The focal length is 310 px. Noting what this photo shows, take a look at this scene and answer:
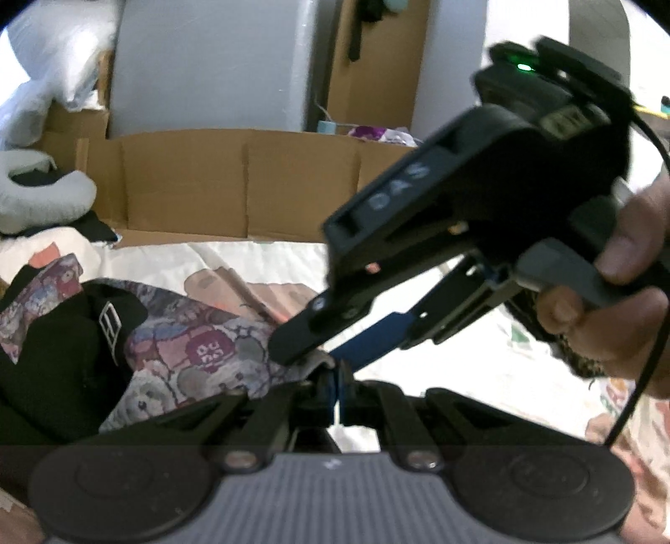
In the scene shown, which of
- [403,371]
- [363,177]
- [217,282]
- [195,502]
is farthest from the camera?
[363,177]

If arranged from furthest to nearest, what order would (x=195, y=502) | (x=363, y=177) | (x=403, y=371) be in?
(x=363, y=177)
(x=403, y=371)
(x=195, y=502)

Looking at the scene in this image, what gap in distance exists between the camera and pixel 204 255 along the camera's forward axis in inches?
17.84

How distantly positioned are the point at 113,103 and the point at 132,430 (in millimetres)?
733

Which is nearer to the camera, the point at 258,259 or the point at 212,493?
the point at 212,493

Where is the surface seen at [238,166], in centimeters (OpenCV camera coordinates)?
(-17.0, -24.1, 51.9)

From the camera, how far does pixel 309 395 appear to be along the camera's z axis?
0.340 feet

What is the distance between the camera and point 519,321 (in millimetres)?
397

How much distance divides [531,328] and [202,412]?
445 mm

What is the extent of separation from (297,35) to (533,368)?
681mm

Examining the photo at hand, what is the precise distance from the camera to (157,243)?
1.782 ft

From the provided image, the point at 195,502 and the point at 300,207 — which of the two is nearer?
the point at 195,502

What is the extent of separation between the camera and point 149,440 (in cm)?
6.1

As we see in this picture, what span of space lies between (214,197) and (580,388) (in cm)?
67.7

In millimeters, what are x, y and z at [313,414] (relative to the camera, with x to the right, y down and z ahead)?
(-6, 37, 95)

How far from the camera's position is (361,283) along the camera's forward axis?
0.111m

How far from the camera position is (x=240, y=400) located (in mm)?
88

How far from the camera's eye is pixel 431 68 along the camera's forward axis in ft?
1.840

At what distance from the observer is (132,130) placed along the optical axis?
504 millimetres

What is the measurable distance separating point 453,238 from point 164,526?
0.114 metres

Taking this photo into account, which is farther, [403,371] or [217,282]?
[217,282]

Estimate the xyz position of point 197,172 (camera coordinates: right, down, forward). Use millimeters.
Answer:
(-259, -244, 532)

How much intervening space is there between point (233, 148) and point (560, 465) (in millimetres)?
594
